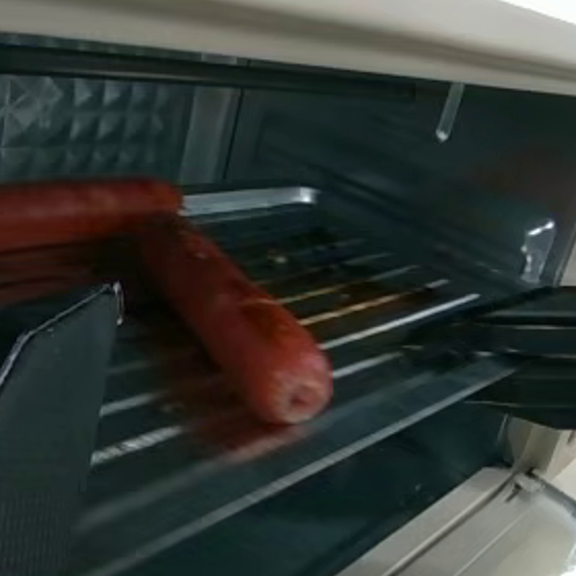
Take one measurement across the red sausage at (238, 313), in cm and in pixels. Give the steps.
Actual size ≈ 2.3 cm
Opposite edges: (201, 342), (267, 292)
Apparent size = √((267 - 201)² + (342 - 292)²) = 83 px
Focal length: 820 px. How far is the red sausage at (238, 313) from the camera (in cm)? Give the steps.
Distance from the camera = focal length · actual size / apparent size = 820 · 2.3 / 83 = 22.7 cm
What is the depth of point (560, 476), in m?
0.38
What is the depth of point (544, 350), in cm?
23.7
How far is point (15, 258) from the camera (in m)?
0.27
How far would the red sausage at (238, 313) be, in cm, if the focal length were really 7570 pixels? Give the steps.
Distance from the camera = focal length · actual size / apparent size = 7570 · 2.3 / 83 = 209.8 cm
